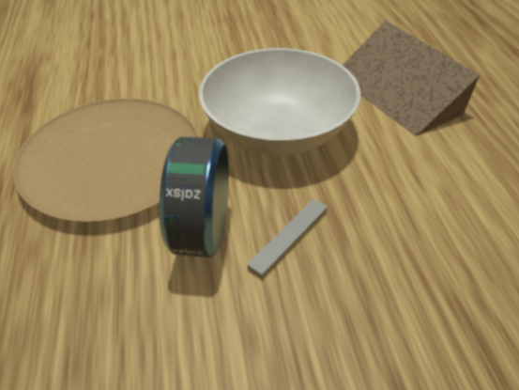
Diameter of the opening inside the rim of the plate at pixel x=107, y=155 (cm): 16.3
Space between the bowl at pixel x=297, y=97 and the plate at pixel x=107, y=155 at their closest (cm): 1.8
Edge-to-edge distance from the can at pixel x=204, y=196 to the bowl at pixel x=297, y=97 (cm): 3.0
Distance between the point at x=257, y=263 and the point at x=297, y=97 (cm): 20.8
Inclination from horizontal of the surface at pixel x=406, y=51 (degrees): 35
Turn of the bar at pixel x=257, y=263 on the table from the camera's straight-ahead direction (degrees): 38
